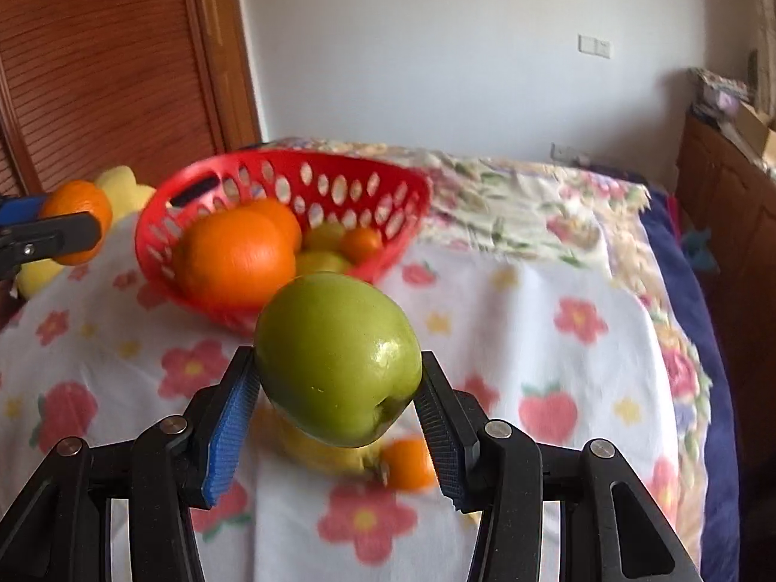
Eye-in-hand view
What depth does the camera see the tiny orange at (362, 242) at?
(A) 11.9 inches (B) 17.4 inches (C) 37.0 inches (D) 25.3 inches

A

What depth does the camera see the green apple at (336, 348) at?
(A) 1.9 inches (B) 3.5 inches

B

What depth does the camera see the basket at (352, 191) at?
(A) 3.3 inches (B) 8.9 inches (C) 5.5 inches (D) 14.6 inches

D

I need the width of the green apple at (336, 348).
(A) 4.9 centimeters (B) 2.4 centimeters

A

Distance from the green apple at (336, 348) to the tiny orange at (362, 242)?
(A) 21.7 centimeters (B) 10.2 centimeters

A

